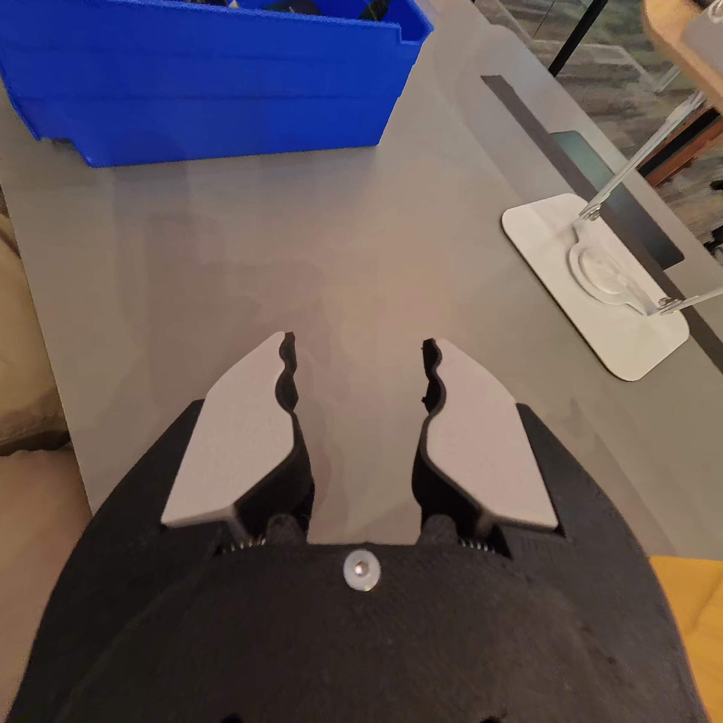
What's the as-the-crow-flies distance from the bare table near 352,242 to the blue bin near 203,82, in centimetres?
Just about 14.9 centimetres.

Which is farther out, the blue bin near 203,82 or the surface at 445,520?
The blue bin near 203,82 lies farther out.

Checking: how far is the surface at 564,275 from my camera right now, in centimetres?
The camera is 33.4 centimetres from the surface at 564,275.

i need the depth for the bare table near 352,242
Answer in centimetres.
Estimated at 27.7 centimetres.

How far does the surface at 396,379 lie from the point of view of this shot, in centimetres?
The surface at 396,379 sits about 23.8 centimetres away.

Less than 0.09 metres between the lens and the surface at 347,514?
No

